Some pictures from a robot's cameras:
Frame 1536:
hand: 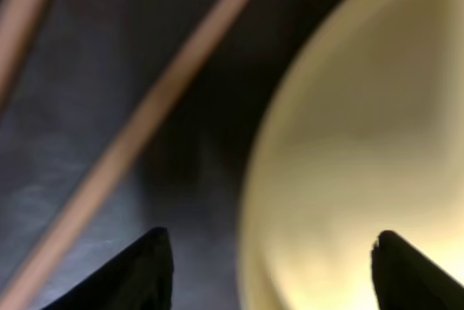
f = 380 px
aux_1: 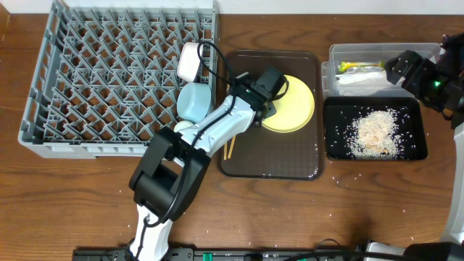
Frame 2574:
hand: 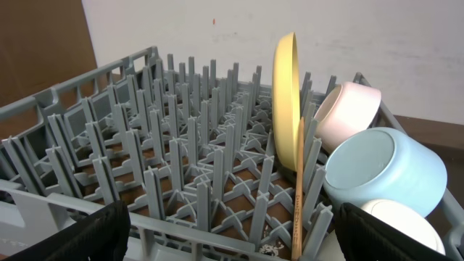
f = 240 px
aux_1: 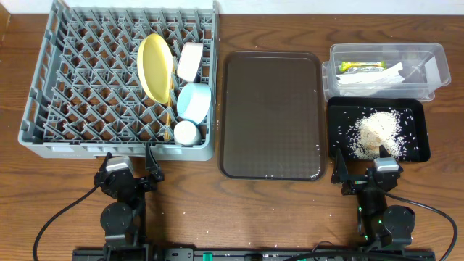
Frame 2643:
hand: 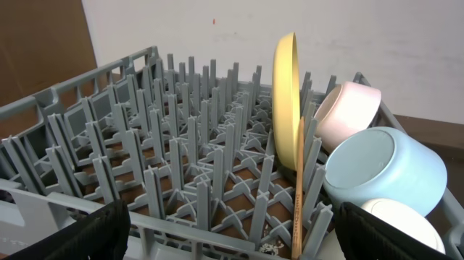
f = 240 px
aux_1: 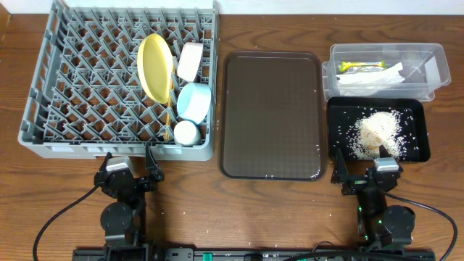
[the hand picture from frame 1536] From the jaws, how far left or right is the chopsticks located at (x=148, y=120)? Left by 0.04 metres
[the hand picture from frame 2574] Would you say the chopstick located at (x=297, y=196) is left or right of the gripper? Right
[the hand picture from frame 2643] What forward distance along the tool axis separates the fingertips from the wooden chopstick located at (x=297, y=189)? 0.14 metres
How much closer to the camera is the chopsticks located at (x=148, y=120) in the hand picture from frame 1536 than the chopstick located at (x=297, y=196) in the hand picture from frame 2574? 0.15 metres
